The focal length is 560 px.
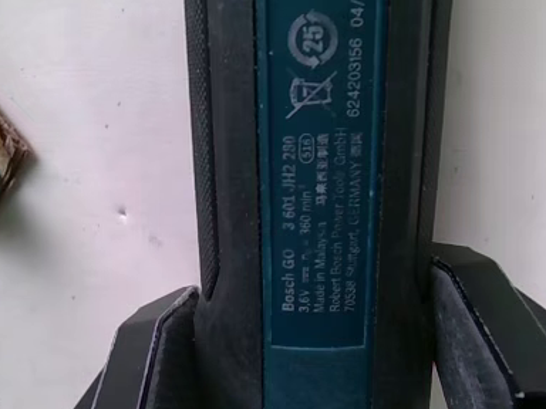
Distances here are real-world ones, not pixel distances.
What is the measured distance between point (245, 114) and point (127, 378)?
3.7 centimetres

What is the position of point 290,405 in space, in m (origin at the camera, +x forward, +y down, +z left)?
(0.076, 0.028, -0.002)

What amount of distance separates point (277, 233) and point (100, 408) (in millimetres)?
31

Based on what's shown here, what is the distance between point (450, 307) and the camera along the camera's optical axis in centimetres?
7.8

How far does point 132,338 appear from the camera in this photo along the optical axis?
3.05 inches

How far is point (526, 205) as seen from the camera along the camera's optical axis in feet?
0.319

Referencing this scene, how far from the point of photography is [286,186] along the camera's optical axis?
0.069 metres

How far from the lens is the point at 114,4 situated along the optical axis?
0.093m

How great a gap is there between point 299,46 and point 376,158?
16 millimetres

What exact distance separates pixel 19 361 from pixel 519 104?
109 millimetres

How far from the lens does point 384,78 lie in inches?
2.66

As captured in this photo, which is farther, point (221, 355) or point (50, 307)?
point (50, 307)

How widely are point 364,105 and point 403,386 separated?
0.040 meters

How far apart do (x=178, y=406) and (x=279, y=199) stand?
0.033 m

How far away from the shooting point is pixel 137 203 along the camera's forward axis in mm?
103

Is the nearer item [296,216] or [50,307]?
[296,216]

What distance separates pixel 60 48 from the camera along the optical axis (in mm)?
97

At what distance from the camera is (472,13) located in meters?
0.089

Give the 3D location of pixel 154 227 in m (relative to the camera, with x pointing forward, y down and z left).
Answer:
(0.104, 0.005, 0.022)

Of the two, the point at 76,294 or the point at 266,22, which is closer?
the point at 266,22

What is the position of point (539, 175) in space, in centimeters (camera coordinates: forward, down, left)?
(9.5, -0.5, -4.5)
